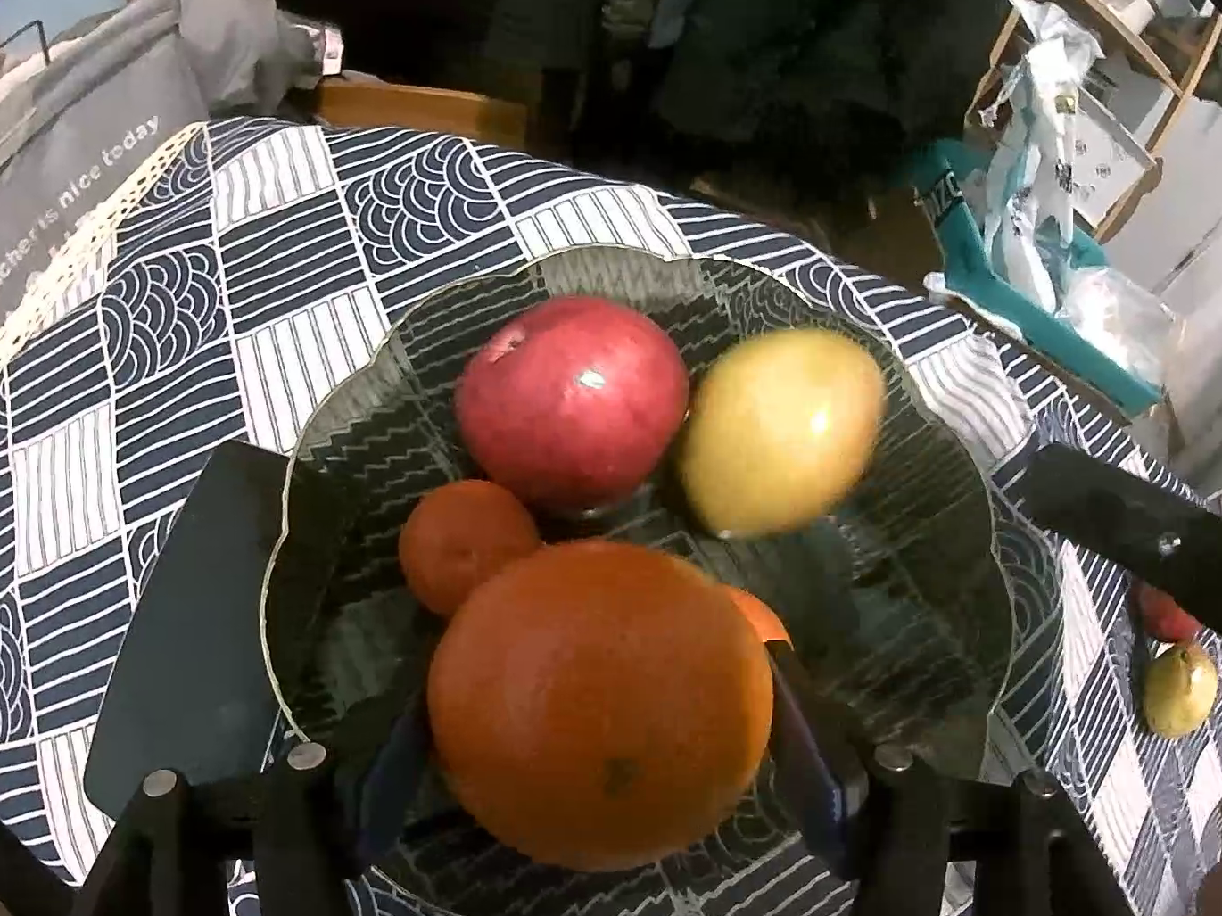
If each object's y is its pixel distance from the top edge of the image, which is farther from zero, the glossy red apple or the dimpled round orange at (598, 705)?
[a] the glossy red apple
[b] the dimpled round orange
b
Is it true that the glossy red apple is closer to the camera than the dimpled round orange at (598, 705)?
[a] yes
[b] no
b
